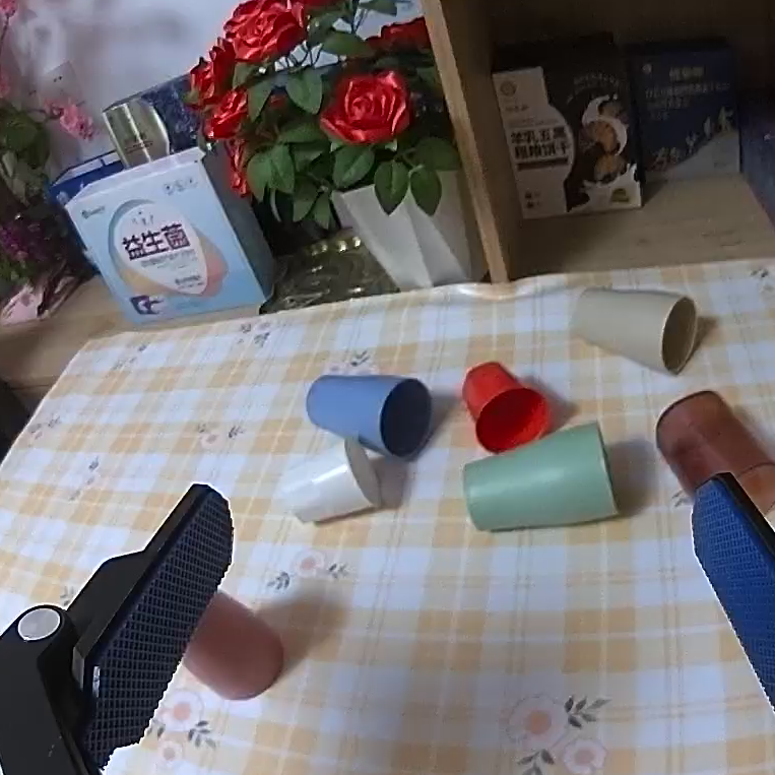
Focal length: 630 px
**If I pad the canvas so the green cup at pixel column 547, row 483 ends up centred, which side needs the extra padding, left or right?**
Right

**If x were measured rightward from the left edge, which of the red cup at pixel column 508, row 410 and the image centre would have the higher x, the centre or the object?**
The object

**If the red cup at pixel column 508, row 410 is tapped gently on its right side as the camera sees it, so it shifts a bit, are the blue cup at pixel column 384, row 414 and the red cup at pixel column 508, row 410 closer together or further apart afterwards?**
Closer together

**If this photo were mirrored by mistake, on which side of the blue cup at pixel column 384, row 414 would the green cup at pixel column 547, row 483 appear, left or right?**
Left

